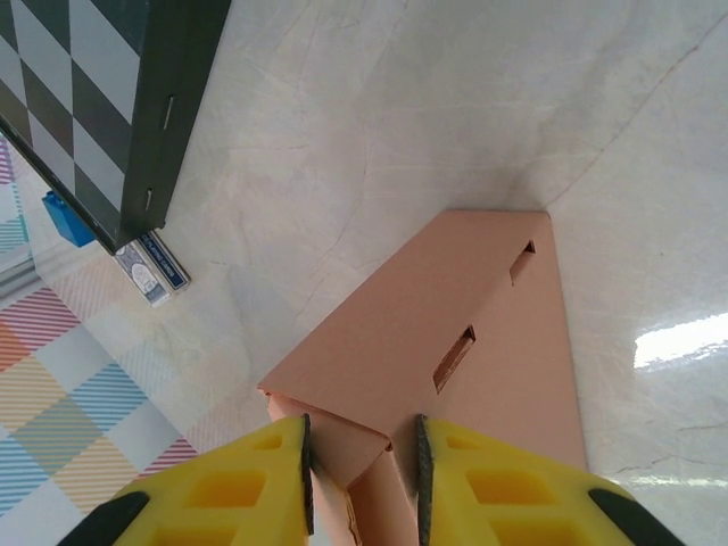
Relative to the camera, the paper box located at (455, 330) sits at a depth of 4.2 inches.
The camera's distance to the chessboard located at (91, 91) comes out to 8.0 inches.
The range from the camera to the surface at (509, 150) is 5.7 inches.
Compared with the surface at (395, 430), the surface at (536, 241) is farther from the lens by 2.1 inches.
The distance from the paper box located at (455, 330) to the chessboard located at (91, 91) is 7.8 inches.
